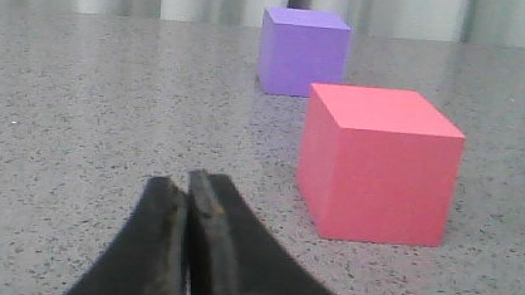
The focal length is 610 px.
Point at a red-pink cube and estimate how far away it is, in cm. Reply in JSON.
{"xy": [381, 153], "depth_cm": 29.0}
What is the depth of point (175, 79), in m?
0.510
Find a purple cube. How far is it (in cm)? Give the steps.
Position in the image: (303, 42)
Edge pixels: (260, 49), (345, 57)
Apparent size = sqrt((345 - 260)^2 + (57 - 49)^2) = 85 px
Physical size ≈ 6.9 cm
Depth = focal length * physical size / apparent size = 610 * 6.9 / 85 = 49.5 cm
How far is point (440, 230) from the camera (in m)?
0.305
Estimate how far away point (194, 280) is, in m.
0.109
